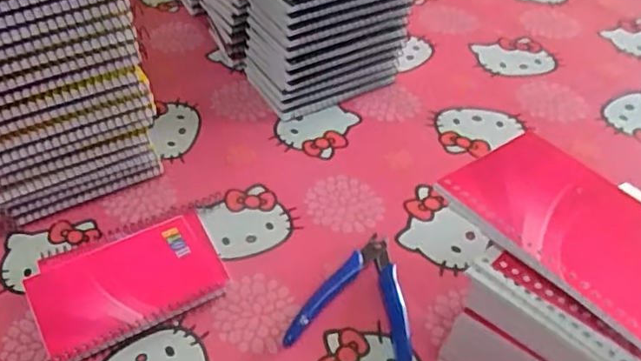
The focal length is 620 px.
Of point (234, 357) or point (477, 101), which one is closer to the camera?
point (234, 357)

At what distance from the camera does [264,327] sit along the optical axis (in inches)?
17.27

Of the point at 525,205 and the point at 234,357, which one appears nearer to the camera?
the point at 525,205

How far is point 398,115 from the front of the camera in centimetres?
61.8

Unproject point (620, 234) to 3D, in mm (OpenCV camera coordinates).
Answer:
(155, 28, 345)

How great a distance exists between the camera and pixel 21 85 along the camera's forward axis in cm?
42.0

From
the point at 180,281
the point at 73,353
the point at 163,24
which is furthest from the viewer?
the point at 163,24

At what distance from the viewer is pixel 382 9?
578 millimetres

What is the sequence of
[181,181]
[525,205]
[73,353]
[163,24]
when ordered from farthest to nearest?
[163,24] > [181,181] > [73,353] > [525,205]

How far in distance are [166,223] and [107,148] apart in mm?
77

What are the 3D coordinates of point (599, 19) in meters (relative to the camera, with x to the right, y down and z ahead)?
(0.321, -0.186, 0.776)

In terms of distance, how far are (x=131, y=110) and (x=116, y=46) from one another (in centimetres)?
5.2

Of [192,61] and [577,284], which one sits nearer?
[577,284]

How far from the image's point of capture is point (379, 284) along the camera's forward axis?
0.466 m

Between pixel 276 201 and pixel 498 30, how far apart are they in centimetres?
37.3

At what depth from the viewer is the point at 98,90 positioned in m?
0.452

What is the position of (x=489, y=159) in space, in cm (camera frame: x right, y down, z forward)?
(9.8, -1.2, 38.1)

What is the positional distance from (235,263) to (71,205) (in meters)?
0.152

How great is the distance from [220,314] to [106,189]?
159 mm

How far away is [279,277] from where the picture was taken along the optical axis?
469mm

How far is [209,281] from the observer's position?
1.487ft

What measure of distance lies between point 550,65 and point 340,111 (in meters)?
0.238

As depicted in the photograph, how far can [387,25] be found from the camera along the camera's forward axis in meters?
0.597
